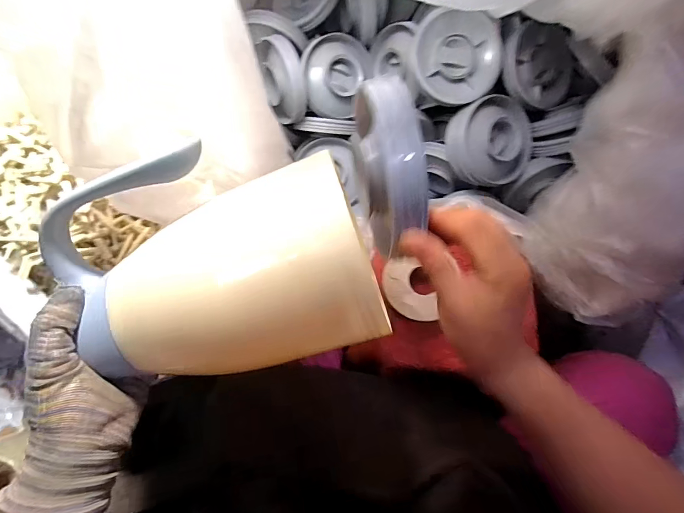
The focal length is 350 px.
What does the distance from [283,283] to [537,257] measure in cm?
39.9

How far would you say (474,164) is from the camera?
0.532 metres

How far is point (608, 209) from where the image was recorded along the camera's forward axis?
1.236 ft

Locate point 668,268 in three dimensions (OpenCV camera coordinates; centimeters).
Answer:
(33.6, 1.2, 35.8)

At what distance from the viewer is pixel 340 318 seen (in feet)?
0.704

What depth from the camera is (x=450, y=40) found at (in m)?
0.509

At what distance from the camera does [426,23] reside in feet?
1.623

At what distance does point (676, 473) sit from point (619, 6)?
370mm

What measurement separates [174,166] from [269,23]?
19.38 inches

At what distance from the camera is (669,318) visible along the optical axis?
18.18 inches

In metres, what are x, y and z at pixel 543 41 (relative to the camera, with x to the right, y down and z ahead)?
(0.329, -0.351, 0.562)

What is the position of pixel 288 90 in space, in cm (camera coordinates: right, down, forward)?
(-8.7, -27.0, 55.9)

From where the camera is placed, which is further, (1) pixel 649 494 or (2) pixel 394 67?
(2) pixel 394 67

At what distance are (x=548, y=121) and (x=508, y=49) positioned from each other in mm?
128

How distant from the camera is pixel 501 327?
226mm

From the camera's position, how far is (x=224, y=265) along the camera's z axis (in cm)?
22.8

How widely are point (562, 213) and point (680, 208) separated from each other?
13.7 centimetres

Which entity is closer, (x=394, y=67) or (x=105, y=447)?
(x=105, y=447)

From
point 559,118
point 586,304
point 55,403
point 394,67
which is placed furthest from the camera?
point 394,67

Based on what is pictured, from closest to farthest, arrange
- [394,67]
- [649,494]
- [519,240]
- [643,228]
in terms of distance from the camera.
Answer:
[649,494] < [643,228] < [519,240] < [394,67]

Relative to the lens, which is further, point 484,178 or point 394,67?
point 394,67

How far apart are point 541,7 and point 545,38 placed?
0.705 feet

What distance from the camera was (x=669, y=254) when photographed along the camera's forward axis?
1.145ft
